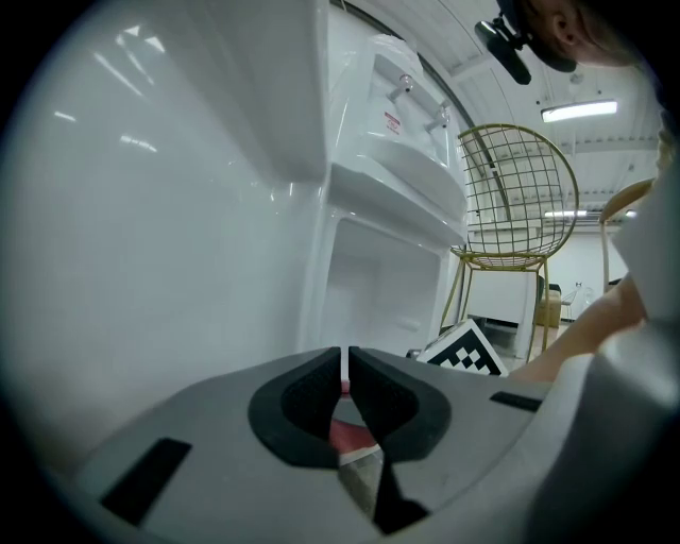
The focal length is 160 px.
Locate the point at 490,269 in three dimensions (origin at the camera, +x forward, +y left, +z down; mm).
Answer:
(523, -612, -2)

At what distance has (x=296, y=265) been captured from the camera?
0.120 meters

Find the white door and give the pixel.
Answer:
(116, 139)

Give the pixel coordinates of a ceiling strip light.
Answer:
(579,109)

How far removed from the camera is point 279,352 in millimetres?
114

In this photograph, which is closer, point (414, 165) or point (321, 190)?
point (321, 190)

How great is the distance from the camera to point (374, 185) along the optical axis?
15.5cm

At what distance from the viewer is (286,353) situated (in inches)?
4.60

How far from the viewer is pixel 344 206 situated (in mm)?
180

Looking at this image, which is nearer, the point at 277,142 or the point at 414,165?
the point at 277,142

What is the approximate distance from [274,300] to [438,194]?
228 millimetres

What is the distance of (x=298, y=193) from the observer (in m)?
0.117

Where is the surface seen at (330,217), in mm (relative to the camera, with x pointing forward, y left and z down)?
(173, 12, -59)

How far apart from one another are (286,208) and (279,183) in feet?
0.065

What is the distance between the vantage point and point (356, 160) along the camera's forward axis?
14.0 cm

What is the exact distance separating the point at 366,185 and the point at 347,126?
70 mm

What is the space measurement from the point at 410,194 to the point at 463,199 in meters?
0.110

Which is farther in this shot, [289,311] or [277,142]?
[289,311]

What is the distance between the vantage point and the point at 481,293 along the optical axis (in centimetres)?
84.0
